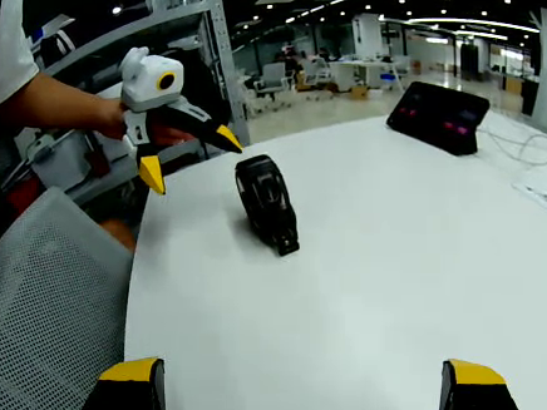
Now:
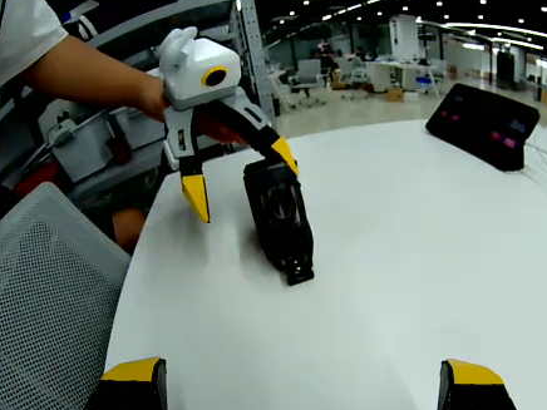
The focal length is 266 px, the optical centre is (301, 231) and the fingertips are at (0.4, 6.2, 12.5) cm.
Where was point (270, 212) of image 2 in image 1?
[261, 197]
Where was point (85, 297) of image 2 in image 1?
[96, 292]
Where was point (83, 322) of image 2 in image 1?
[97, 315]
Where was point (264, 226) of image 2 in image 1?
[255, 210]
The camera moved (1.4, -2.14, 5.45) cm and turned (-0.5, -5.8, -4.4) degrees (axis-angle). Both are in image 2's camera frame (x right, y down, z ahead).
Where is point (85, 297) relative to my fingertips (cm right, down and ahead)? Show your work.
In image 1: (96, 292)
Lens distortion: too large to triangulate
Depth ≈ 21.8 cm
Right of the camera ≈ -24.1 cm
Down from the camera ≈ 7.4 cm
Offset = (right, down, depth) - fingertips = (-24.1, 7.4, 21.8) - (0.4, 6.2, 12.5) = (-24.5, 1.2, 9.3) cm
Between the fingers? no
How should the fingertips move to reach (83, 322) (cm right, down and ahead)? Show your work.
In image 1: (97, 315)
Lens distortion: too large to triangulate
Depth ≈ 19.7 cm
Right of the camera ≈ -22.9 cm
Down from the camera ≈ 9.6 cm
Offset = (right, down, depth) - fingertips = (-22.9, 9.6, 19.7) - (0.4, 6.2, 12.5) = (-23.3, 3.4, 7.2) cm
Between the fingers? no
